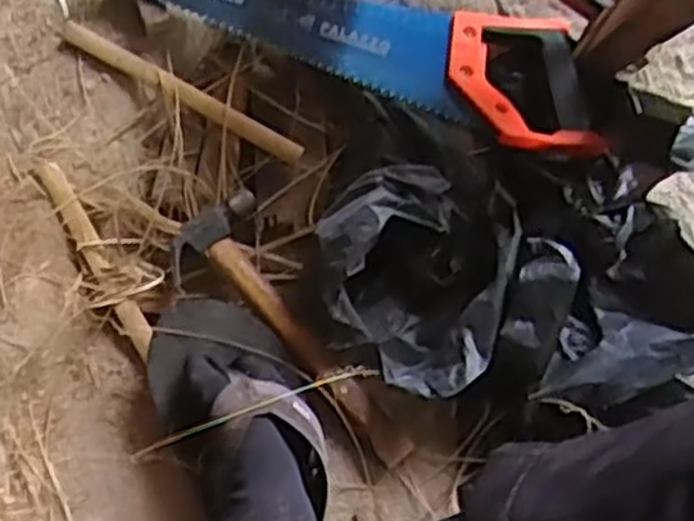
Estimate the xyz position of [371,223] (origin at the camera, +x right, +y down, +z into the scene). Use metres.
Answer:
(0.016, -0.026, 0.626)

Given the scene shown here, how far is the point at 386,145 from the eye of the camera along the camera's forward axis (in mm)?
704

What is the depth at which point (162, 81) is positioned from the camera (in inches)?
28.02

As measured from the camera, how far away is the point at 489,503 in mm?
514

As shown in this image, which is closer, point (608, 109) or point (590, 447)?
point (590, 447)

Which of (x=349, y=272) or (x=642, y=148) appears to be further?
(x=642, y=148)

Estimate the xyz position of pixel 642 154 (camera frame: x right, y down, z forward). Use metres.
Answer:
(0.224, -0.081, 0.704)

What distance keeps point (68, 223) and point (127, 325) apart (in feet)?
0.31

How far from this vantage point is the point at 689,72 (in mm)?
811

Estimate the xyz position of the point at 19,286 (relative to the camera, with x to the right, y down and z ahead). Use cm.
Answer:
(-25.6, 2.1, 66.4)

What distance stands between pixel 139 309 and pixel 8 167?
0.520 ft

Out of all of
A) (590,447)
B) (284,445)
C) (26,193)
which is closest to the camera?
(590,447)

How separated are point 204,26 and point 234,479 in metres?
0.39

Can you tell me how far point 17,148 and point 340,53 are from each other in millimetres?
278

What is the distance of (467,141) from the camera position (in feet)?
2.38

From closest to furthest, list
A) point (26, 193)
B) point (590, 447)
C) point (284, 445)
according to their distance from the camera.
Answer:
point (590, 447) → point (284, 445) → point (26, 193)

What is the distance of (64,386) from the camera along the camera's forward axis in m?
0.68

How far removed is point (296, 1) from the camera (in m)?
0.74

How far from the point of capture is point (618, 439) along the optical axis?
0.51m

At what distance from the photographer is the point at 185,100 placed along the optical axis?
2.343 feet

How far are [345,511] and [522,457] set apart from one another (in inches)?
7.06

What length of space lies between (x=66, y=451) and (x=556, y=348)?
38.0 cm

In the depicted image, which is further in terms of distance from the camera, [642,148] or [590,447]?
[642,148]
